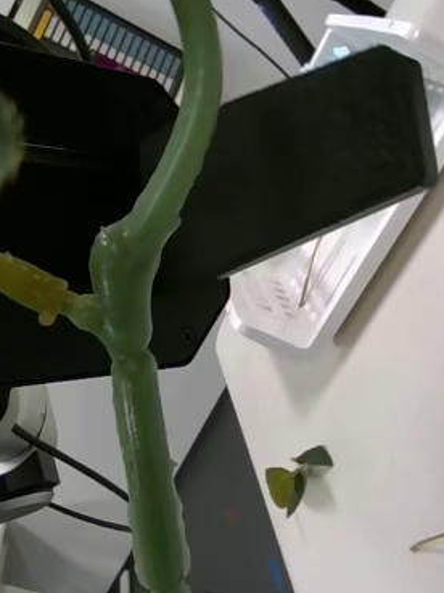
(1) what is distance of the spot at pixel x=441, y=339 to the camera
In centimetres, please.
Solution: The depth is 59.4 centimetres.
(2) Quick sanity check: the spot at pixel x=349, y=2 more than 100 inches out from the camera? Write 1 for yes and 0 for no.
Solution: 0
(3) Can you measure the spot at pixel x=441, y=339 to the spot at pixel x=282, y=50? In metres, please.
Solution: Around 1.925 metres, point to point.
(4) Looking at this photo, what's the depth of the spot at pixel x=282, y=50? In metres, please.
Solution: It's about 2.283 metres away.
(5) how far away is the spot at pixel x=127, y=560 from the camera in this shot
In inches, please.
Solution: Roughly 129.6 inches.
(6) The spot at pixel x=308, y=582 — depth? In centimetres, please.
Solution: Maybe 63.6 centimetres.
